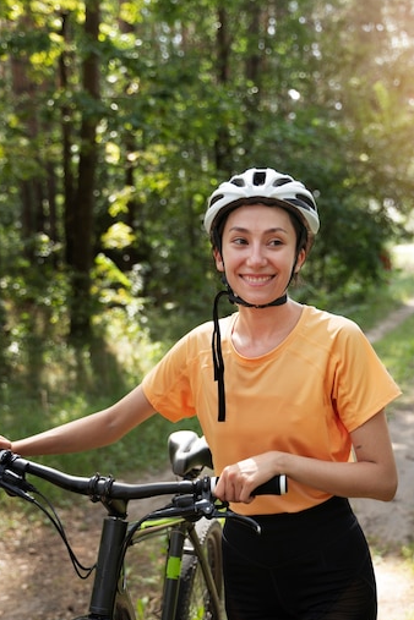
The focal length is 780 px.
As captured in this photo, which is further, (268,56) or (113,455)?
(268,56)

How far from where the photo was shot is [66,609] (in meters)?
5.03

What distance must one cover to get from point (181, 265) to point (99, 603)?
547 inches

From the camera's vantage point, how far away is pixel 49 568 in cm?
565

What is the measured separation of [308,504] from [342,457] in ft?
0.60

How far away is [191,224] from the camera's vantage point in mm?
16107

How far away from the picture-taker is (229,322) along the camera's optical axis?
257 centimetres

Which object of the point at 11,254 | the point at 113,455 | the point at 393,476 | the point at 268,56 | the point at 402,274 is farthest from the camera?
the point at 402,274

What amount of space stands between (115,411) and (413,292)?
63.8 ft

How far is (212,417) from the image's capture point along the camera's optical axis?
7.95 feet

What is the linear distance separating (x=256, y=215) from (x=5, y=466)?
3.40ft

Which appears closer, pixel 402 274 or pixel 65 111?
pixel 65 111

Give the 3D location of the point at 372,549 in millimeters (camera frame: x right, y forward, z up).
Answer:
(1227, 5689, -1774)

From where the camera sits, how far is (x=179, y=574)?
10.1ft

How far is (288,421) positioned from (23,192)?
1951 cm

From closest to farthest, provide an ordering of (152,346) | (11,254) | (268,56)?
1. (152,346)
2. (11,254)
3. (268,56)

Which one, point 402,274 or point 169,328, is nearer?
point 169,328

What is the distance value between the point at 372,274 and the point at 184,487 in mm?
14468

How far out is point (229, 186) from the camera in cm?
241

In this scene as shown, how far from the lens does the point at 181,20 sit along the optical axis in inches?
473

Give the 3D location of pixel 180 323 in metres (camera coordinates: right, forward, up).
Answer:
(-0.44, 13.17, -0.23)

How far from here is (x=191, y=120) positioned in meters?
11.8

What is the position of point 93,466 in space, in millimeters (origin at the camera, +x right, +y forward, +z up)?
(-1067, 7317, -1476)
